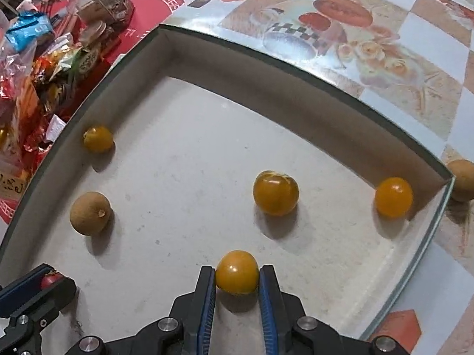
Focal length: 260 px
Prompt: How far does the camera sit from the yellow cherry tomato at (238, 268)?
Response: 11.6 centimeters

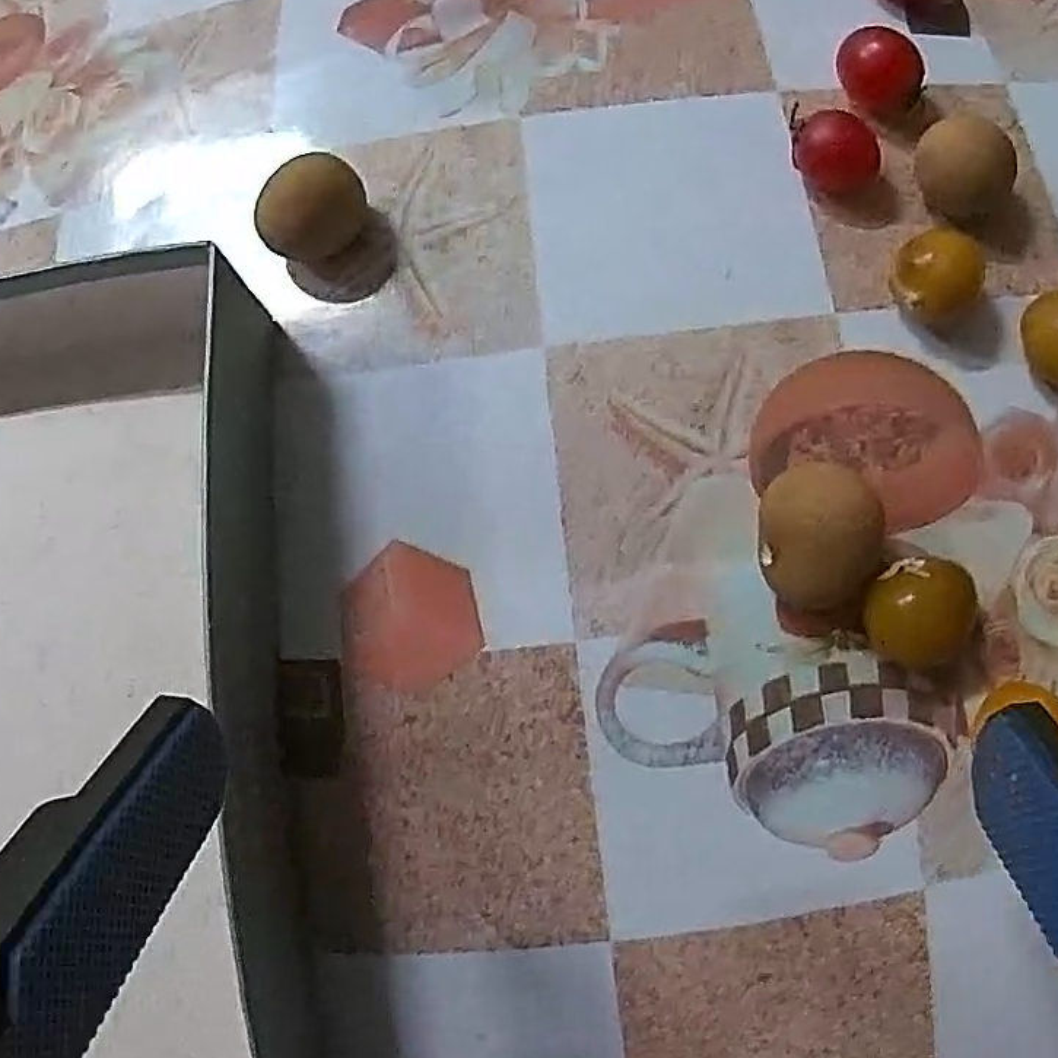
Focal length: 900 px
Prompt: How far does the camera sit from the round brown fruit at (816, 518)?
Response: 16.5 centimeters

